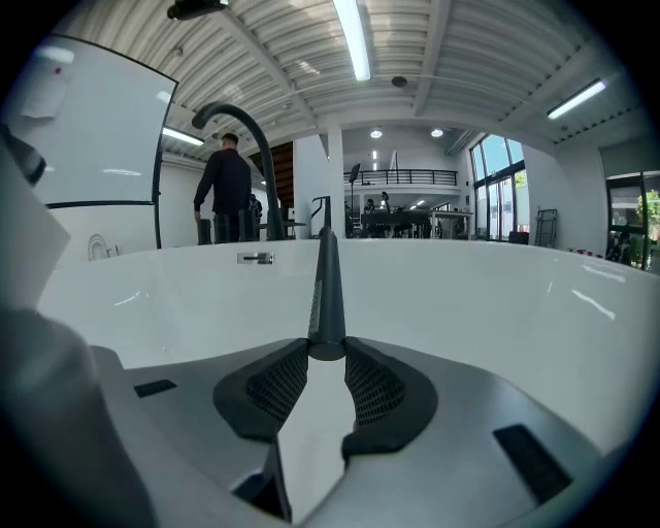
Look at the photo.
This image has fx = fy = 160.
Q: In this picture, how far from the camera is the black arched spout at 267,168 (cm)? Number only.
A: 32.6
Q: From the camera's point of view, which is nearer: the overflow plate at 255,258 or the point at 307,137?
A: overflow plate at 255,258
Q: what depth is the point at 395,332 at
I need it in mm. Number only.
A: 302
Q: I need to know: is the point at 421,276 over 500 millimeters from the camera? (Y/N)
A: N
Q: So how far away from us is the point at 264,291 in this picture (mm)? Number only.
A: 348
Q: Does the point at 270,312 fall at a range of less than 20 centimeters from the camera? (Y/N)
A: N
